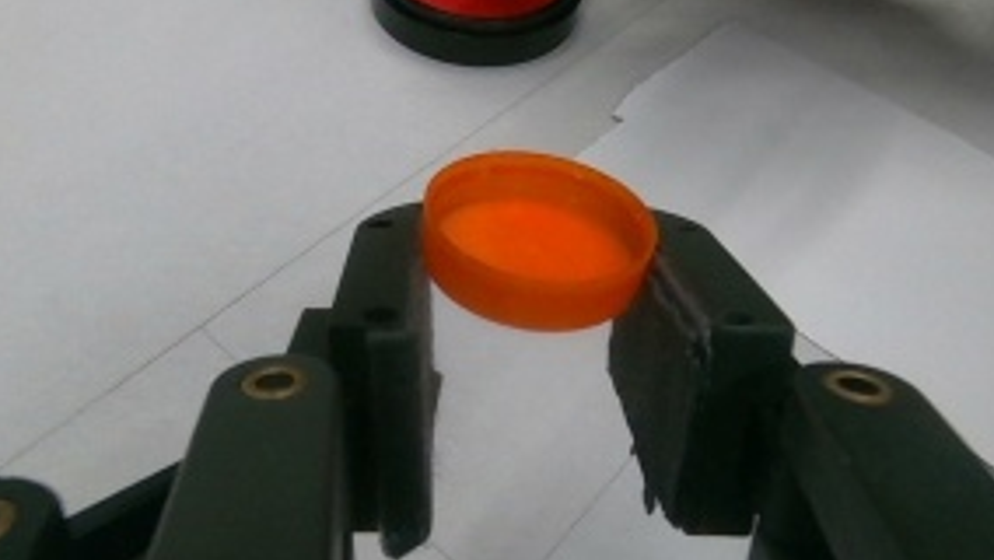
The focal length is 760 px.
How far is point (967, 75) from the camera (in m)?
0.253
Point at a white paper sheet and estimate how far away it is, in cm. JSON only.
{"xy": [939, 267], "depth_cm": 20.2}
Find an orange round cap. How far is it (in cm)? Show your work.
Location: (537, 229)
Edges: (425, 239), (656, 239)
Apparent size = 656 − 425 = 231 px
Physical size ≈ 3.2 cm
Distance from the camera = focal length × physical size / apparent size = 760 × 3.2 / 231 = 10.5 cm
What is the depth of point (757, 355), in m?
0.083
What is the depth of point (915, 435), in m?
0.071
